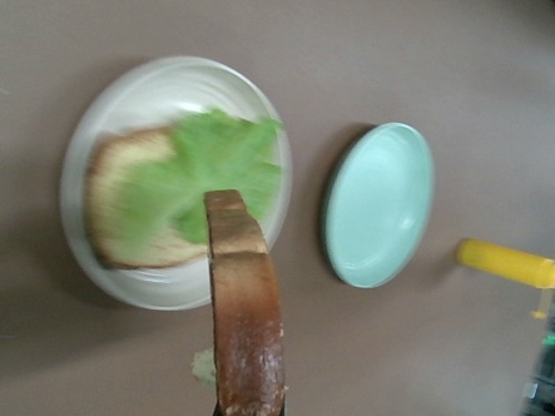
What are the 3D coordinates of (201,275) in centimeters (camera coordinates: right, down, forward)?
(-6.9, 6.1, 43.5)

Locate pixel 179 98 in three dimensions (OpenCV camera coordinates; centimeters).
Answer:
(-7.6, -8.5, 38.5)

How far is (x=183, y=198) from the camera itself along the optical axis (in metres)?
0.367

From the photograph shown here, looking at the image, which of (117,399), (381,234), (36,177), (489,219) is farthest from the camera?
(489,219)

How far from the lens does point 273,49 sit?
1.466 feet

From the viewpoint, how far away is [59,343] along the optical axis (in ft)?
1.199

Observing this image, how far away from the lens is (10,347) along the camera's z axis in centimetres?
34.1

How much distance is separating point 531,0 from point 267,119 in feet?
1.999

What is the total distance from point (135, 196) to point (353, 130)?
28.3 centimetres

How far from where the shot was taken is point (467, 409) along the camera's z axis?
106.1cm

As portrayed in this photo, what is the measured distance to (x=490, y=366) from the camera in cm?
109.5

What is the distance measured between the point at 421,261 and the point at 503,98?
12.10 inches

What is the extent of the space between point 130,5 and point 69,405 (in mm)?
310

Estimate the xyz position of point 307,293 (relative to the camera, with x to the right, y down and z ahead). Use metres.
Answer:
(0.035, 0.100, 0.561)

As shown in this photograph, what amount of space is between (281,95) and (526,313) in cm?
102.0

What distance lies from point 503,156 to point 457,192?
0.526 feet

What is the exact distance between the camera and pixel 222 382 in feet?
0.428

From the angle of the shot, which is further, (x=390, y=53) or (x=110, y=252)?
(x=390, y=53)

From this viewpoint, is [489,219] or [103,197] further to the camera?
[489,219]

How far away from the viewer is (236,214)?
0.586 ft

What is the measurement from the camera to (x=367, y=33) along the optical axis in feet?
1.739

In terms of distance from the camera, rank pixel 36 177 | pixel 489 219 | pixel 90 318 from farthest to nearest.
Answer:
pixel 489 219
pixel 90 318
pixel 36 177

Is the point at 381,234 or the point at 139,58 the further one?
the point at 381,234
